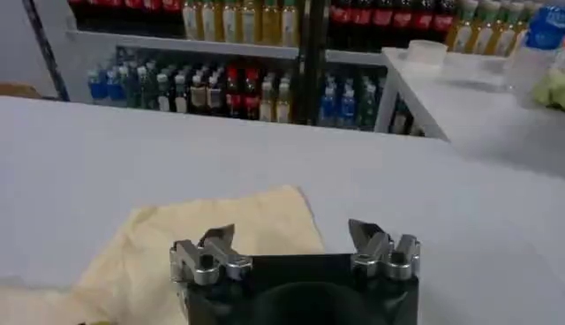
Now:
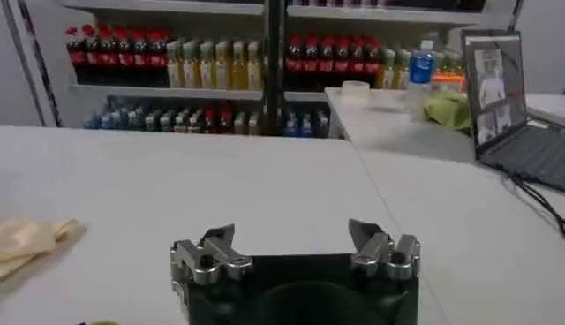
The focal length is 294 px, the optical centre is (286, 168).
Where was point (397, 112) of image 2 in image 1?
[493, 90]
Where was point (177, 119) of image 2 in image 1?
[195, 78]
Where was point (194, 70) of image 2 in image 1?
[215, 17]
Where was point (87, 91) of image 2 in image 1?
[89, 39]
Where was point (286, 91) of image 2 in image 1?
[328, 49]
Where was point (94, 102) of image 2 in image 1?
[97, 52]
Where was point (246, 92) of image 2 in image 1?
[279, 48]
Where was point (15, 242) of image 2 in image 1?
out of view
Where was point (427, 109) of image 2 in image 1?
[554, 91]
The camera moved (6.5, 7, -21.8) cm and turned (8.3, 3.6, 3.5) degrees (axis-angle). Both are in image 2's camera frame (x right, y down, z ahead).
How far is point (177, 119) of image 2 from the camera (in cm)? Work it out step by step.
In image 1: (195, 78)
Lens distortion: small
Corrected for the turn = (195, 78) rotated by (-8.3, -3.6, -3.5) degrees = (174, 128)
Disparity in y = 128 - 119 = 9 px, too small to triangulate
Estimated depth: about 142.0 cm
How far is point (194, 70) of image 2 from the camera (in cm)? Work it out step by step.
In image 1: (215, 17)
Lens distortion: small
Corrected for the turn = (215, 17) rotated by (-8.3, -3.6, -3.5) degrees = (192, 70)
Disparity in x = 192 - 194 = -2 px, too small to triangulate
Estimated depth: about 132.0 cm
